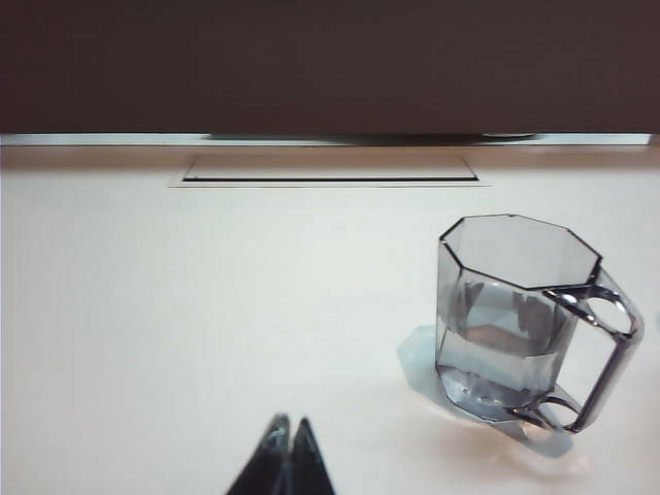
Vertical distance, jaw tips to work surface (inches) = 6.2
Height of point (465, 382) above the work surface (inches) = 1.0
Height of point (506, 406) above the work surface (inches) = 0.7
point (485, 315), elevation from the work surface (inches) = 3.2
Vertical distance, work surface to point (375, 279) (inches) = 0.0
